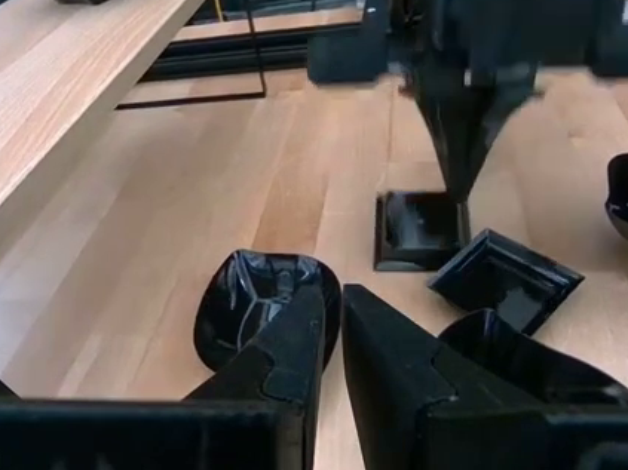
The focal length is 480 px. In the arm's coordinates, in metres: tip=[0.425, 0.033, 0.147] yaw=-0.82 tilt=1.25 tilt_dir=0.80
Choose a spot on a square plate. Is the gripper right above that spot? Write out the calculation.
Square plate: at (417, 229)
Spot straight below the gripper: below the image
Offset right in the image ≈ 0.057 m
Offset up in the image ≈ 0.180 m
Image right, in the arm's axes = (cos(yaw), sin(yaw)) = (cos(-0.82), sin(-0.82)) = (0.682, -0.731)
Image up, in the arm's axes = (-sin(yaw), cos(yaw)) = (0.731, 0.682)
Move = offset right × image right + offset up × image up = 0.057 × (0.682, -0.731) + 0.180 × (0.731, 0.682) = (0.170, 0.081) m
New position = tip + move = (0.425, 0.033) + (0.170, 0.081) = (0.595, 0.114) m
Length of the move = √(0.170² + 0.081²) = 0.188 m
Lined up (within 0.02 m)? 0.188 ≥ 0.02, so no
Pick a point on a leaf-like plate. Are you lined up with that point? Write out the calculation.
Leaf-like plate: at (253, 295)
Spot straight below the gripper: below the image
Offset right in the image ≈ -0.051 m
Offset up in the image ≈ 0.124 m
Image right, in the arm's axes = (cos(yaw), sin(yaw)) = (cos(-0.82), sin(-0.82)) = (0.682, -0.731)
Image up, in the arm's axes = (-sin(yaw), cos(yaw)) = (0.731, 0.682)
Move = offset right × image right + offset up × image up = -0.051 × (0.682, -0.731) + 0.124 × (0.731, 0.682) = (0.056, 0.122) m
New position = tip + move = (0.425, 0.033) + (0.056, 0.122) = (0.481, 0.155) m
Length of the move = √(0.056² + 0.122²) = 0.134 m
Lined up (within 0.02 m)? 0.134 ≥ 0.02, so no
